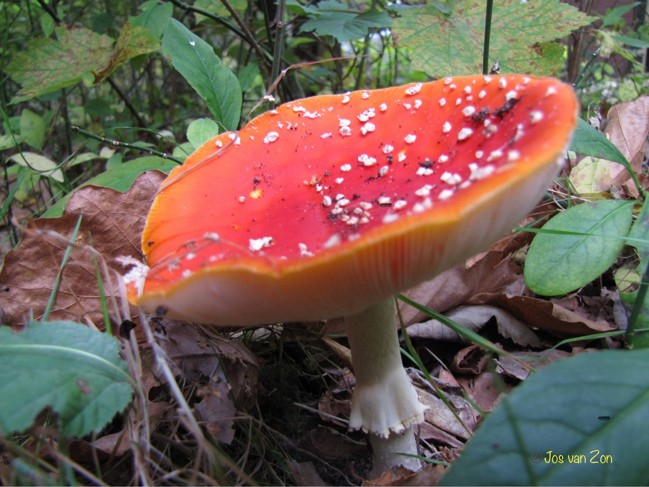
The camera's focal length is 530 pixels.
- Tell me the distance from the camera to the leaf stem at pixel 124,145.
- 21.3 cm
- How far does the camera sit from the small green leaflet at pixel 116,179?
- 21.8 cm
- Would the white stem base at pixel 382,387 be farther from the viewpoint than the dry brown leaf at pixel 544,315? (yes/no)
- No
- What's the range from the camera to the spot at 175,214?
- 15.6 cm
